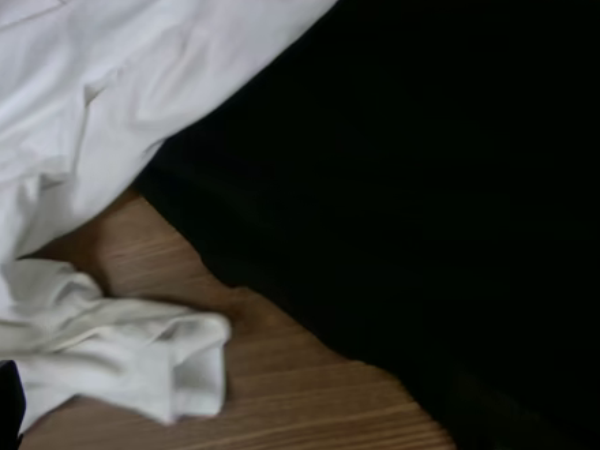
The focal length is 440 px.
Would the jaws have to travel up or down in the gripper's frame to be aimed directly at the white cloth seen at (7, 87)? up
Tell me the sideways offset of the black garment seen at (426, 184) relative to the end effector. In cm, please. right 10.3 cm
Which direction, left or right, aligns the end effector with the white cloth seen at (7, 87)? left
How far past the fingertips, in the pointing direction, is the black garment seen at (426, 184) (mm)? 167 mm
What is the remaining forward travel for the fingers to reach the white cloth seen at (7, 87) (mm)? 252 mm
